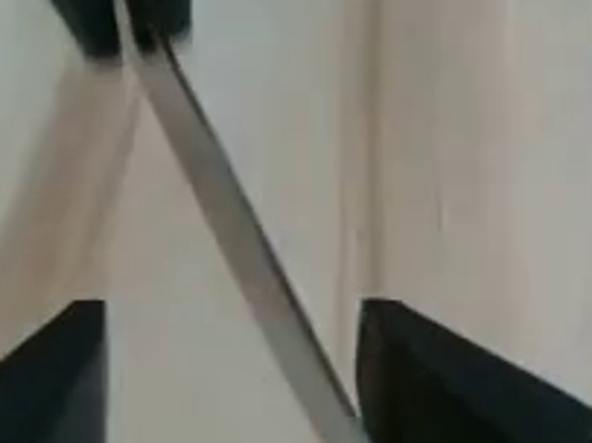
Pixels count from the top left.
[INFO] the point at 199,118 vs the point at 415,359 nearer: the point at 415,359
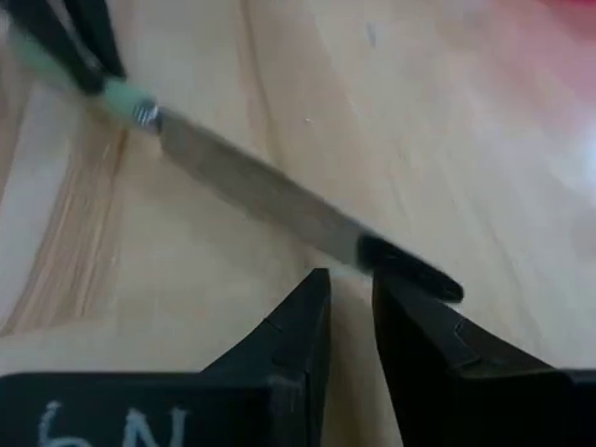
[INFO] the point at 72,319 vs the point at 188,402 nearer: the point at 188,402
